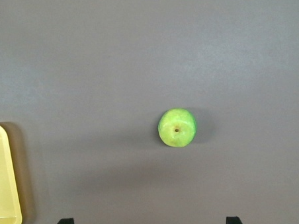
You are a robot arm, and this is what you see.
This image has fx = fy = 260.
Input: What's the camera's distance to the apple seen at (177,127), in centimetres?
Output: 50.9 cm
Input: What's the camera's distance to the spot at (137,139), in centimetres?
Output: 58.6 cm
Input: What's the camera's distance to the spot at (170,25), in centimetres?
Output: 55.5 cm
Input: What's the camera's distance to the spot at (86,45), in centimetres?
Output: 58.4 cm
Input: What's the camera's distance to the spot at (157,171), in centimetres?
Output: 58.6 cm
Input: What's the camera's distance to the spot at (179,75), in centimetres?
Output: 56.1 cm
